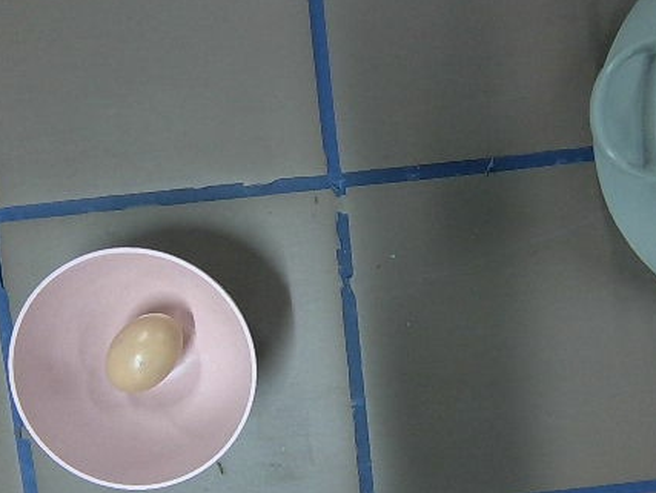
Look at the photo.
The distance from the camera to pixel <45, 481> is 505 mm.
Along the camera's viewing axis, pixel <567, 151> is 478 mm out.
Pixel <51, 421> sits 438 mm from the camera.
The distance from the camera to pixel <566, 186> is 480 mm.
